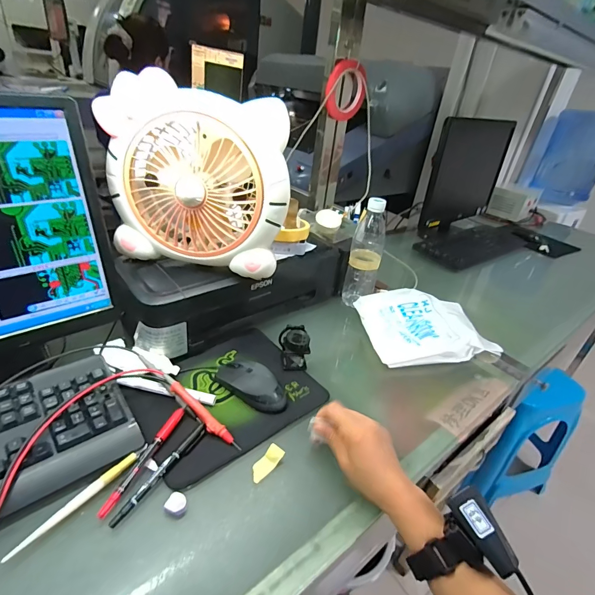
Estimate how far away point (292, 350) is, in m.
0.573
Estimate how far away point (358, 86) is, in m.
0.781
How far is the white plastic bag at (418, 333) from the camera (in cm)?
70.4
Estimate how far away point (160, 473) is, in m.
0.407
